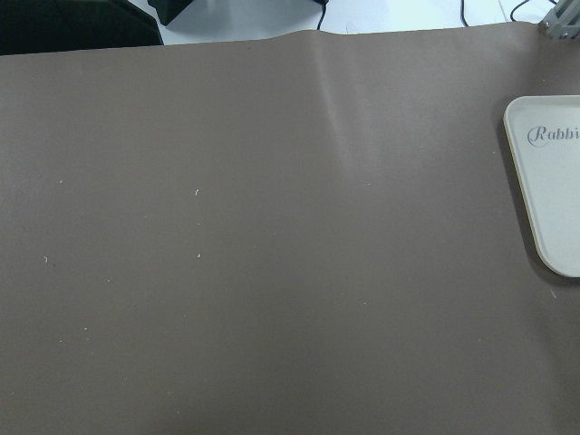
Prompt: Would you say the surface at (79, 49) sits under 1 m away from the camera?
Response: Yes

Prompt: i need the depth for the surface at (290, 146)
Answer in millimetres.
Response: Depth: 484 mm.

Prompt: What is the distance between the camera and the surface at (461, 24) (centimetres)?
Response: That's 69.2 cm.

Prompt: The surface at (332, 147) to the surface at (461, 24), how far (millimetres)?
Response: roughly 392 mm

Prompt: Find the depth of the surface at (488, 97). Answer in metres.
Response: Depth: 0.518 m.

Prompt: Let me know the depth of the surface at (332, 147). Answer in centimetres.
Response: Close to 48.6 cm.

